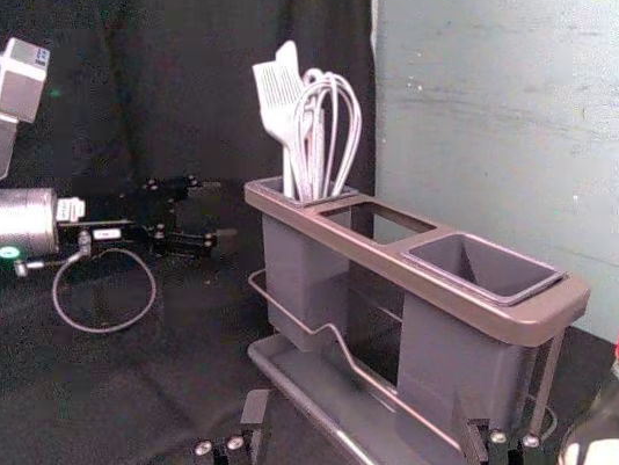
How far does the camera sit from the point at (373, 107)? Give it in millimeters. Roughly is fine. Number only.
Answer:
956
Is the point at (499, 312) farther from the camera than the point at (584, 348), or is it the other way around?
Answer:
point at (584, 348)
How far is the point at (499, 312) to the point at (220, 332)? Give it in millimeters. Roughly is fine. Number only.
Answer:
312
